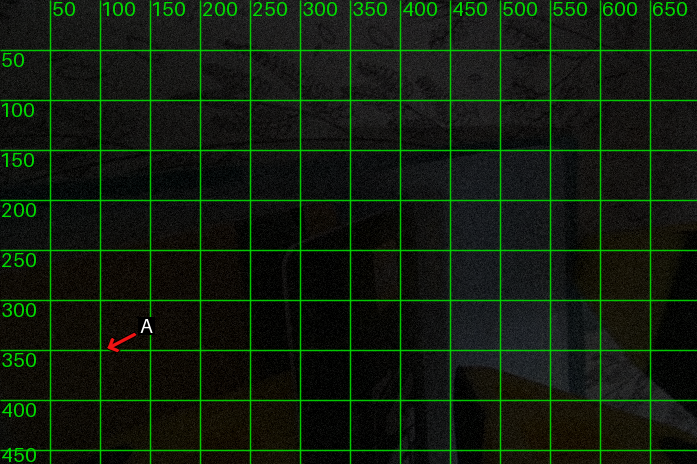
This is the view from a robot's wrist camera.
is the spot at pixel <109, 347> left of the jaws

yes

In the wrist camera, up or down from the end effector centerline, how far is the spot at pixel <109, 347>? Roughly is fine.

20 mm up

